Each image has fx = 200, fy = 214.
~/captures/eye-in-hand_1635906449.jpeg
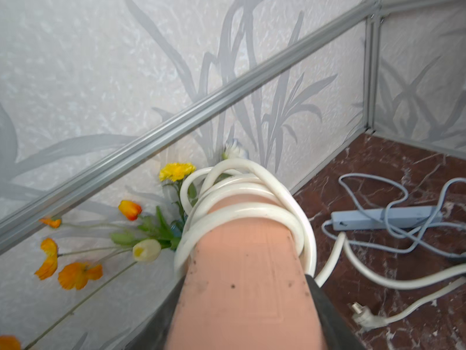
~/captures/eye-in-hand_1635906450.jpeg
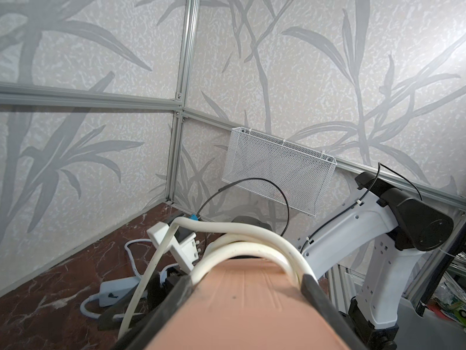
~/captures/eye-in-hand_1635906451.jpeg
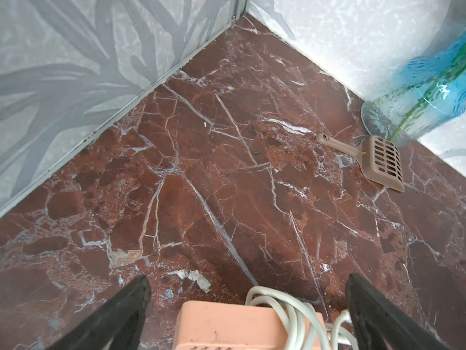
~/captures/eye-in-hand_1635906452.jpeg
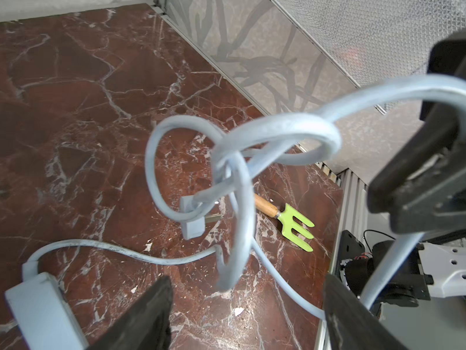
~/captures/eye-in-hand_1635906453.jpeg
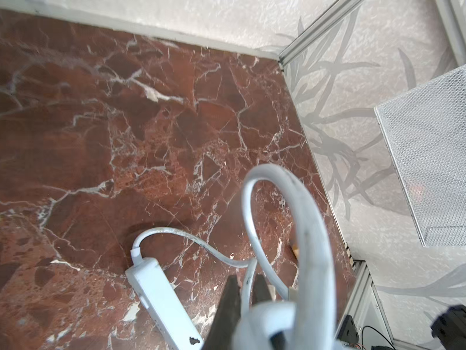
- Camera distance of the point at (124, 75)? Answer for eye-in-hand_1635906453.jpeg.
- 12.3 inches
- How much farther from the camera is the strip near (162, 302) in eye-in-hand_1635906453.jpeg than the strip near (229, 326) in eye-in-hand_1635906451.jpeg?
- 2.2 inches
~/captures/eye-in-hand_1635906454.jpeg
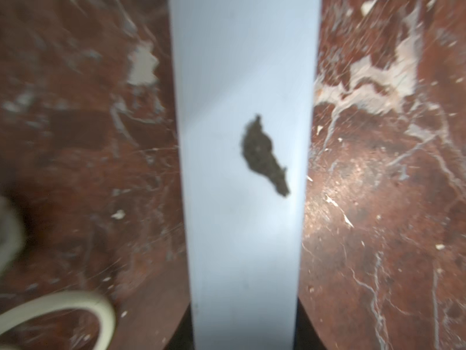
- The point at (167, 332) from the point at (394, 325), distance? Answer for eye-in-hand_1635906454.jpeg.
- 6.4 inches
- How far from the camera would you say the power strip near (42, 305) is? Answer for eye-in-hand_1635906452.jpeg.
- 7.8 inches
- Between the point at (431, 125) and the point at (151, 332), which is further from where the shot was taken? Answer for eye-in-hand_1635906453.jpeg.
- the point at (431, 125)
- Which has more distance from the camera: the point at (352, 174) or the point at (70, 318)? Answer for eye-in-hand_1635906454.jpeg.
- the point at (70, 318)
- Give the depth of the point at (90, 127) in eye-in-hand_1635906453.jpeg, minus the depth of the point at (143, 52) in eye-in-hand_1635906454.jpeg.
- 6.6 inches
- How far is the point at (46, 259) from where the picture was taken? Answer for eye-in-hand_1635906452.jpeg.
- 9.5 inches
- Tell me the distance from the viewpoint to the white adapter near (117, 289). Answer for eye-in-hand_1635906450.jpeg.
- 18.1 inches
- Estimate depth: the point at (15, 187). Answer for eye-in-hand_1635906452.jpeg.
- 10.1 inches
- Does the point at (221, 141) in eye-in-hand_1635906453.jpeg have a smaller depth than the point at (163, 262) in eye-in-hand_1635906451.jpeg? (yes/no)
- no
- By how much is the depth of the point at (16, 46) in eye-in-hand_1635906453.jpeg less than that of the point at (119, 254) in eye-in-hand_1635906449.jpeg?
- 8.9 inches
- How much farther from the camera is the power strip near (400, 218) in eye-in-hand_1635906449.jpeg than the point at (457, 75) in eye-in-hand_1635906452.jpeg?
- 14.1 inches
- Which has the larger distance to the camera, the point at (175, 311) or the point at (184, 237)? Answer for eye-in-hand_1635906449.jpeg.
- the point at (184, 237)
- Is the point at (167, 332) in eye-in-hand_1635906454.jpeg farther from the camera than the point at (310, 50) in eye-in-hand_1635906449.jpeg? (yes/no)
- no
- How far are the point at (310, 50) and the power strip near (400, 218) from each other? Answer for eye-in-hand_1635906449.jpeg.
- 17.4 inches
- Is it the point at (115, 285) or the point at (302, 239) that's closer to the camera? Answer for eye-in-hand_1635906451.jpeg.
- the point at (115, 285)
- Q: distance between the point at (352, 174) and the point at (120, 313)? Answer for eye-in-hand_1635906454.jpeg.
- 6.7 inches
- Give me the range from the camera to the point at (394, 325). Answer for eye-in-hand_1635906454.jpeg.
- 5.3 inches
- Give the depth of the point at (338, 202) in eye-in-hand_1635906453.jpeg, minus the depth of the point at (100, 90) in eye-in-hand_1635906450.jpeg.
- 6.1 inches
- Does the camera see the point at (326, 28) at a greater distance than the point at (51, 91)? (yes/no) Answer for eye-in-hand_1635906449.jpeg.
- yes
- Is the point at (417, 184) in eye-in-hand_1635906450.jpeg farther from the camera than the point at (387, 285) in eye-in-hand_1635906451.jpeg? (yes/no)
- yes
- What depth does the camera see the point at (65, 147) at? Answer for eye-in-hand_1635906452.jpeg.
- 11.8 inches
